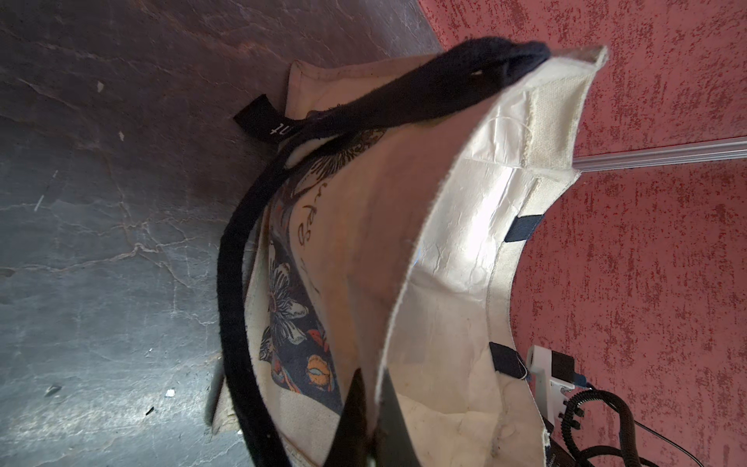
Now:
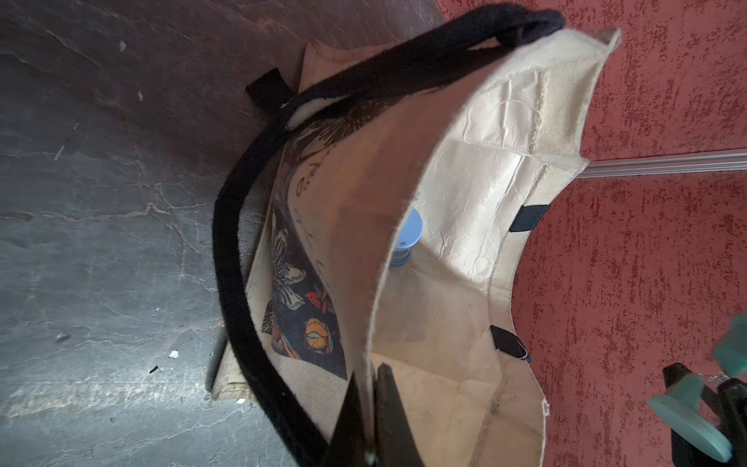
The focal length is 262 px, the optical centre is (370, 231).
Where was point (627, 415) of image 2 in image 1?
[630, 408]
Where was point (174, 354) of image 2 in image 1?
[170, 393]
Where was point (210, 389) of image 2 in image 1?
[210, 423]
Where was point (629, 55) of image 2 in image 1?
[616, 52]
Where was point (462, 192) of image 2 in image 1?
[455, 204]
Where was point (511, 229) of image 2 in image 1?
[507, 239]
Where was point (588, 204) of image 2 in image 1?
[582, 199]
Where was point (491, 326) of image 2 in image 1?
[490, 342]
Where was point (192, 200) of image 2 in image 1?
[181, 235]
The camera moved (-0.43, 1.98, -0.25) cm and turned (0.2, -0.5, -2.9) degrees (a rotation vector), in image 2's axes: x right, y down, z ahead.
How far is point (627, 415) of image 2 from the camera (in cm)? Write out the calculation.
Same point in image 1: (630, 408)
Lens distortion: small, but non-square pixels can throw off triangulation
Depth ≈ 59.4 cm
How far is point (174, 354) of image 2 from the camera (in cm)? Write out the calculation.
Same point in image 1: (170, 393)
Lens distortion: small, but non-square pixels can throw off triangulation
Depth ≈ 20.7 cm
